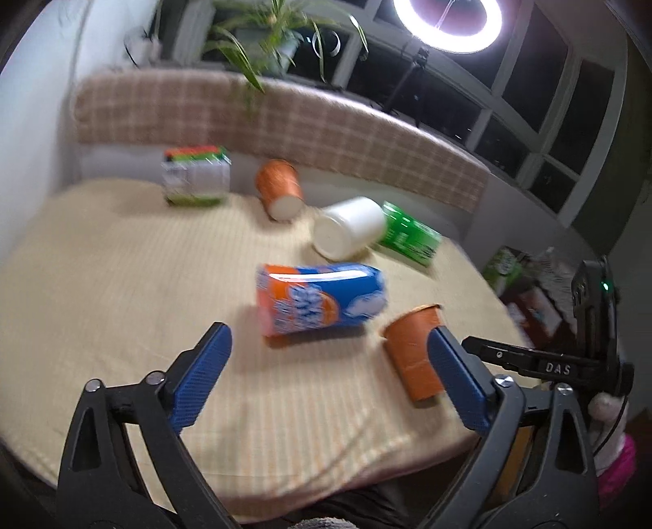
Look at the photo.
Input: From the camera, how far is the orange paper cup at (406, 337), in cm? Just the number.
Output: 23.0
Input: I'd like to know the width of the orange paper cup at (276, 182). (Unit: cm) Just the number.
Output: 6.0
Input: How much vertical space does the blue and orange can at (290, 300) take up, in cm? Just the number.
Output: 6.5
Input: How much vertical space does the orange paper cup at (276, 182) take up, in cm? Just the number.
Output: 6.5
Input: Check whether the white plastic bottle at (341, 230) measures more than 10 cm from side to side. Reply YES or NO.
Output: NO
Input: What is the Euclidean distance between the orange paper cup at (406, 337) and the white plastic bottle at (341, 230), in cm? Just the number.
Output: 15.2
